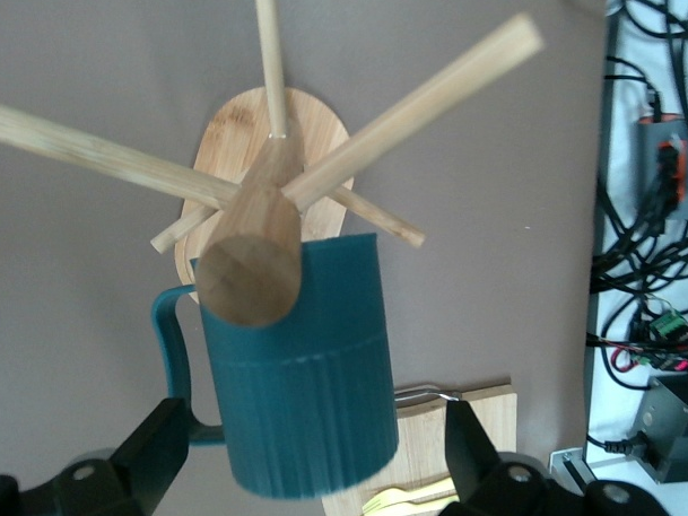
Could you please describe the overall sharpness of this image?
Slightly soft and grainy.
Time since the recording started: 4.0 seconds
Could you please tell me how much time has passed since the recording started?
4.0 seconds have passed since the recording started.
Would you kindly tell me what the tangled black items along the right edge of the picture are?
They are black cables.
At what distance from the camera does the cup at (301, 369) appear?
12.0 cm.
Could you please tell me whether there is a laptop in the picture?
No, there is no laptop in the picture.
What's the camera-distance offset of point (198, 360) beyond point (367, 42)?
9.9 cm.
